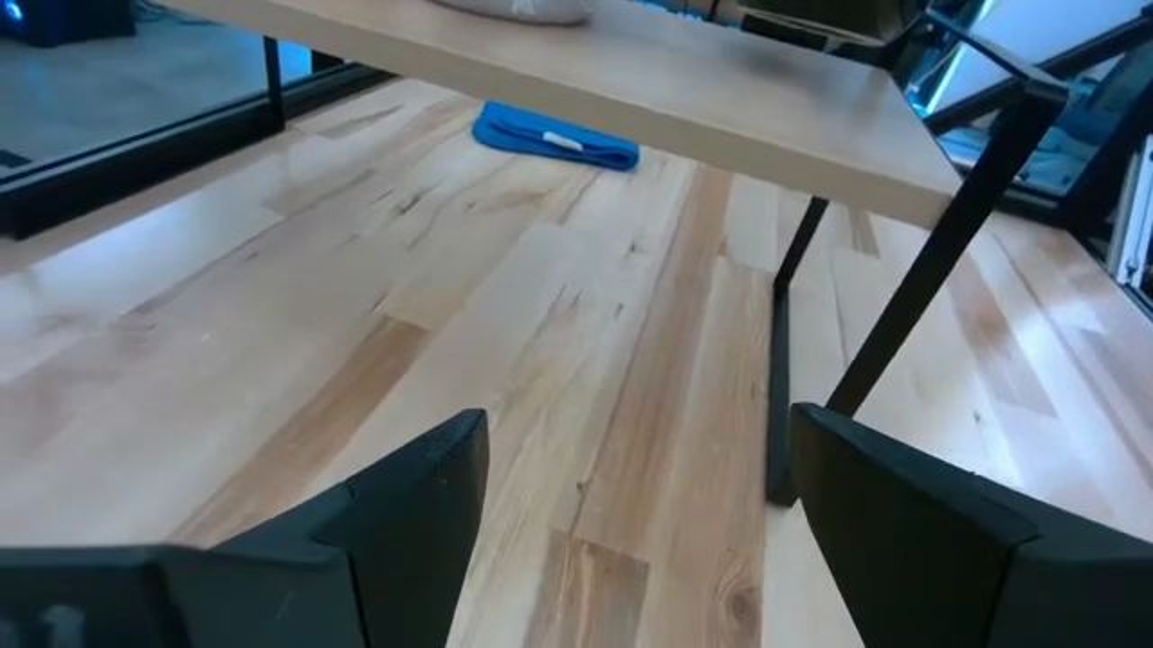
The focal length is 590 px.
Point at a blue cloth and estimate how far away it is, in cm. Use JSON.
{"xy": [517, 132], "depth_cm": 51.1}
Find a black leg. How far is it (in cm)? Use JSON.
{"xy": [811, 218], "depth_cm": 38.8}
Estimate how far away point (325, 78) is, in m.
0.508
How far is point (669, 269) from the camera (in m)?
0.399
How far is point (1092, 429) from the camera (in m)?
0.348
